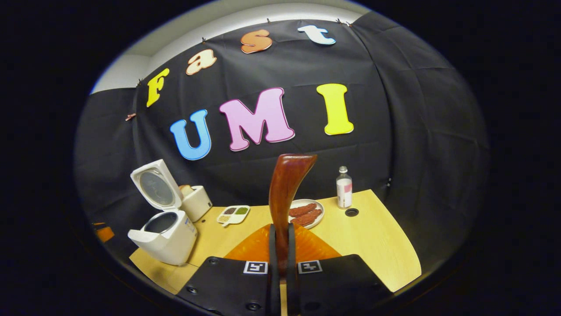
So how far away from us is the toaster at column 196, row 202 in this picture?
642 millimeters
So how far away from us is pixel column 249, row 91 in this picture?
633 millimeters
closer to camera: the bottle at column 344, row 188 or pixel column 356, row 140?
The bottle at column 344, row 188
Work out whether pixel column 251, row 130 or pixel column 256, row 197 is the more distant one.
Pixel column 256, row 197
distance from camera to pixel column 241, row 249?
84 millimeters
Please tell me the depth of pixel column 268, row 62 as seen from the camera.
583 millimeters
